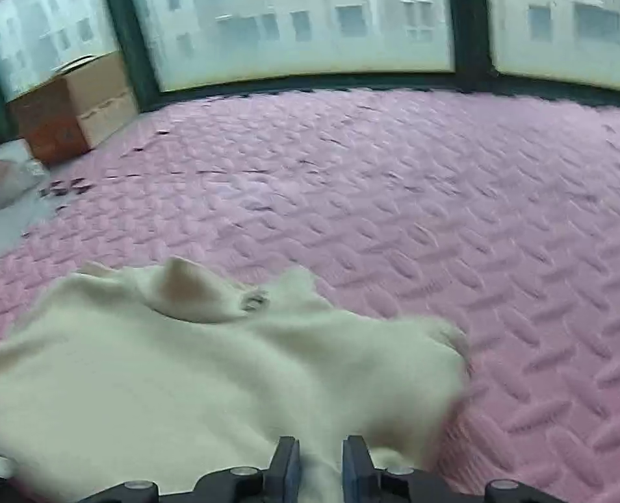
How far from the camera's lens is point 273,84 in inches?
30.40

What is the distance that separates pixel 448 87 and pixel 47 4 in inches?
35.38

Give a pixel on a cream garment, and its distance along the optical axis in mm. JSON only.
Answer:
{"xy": [203, 378], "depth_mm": 215}

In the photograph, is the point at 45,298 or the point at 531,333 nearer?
the point at 531,333

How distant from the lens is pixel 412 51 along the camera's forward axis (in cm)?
66.8

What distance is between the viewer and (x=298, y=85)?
0.746 meters

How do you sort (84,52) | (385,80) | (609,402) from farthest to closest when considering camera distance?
(84,52)
(385,80)
(609,402)

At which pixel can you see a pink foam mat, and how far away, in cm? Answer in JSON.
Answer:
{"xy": [548, 287], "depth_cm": 25.3}

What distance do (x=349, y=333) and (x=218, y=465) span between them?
0.088 m

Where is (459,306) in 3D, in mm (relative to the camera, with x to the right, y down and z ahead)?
(81, 28, 254)

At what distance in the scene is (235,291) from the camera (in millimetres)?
274

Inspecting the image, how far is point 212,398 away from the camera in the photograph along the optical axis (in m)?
0.202

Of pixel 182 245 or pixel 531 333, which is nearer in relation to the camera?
pixel 531 333

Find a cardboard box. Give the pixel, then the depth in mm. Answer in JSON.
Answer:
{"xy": [73, 105], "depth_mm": 712}

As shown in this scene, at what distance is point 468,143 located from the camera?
0.446 m

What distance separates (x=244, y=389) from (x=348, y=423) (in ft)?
0.170

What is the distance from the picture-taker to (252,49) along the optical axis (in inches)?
30.76

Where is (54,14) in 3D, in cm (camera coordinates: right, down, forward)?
(-57.3, -56.9, 90.1)

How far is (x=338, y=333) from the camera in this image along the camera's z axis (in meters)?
0.217

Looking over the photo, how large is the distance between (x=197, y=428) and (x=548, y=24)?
64.6cm
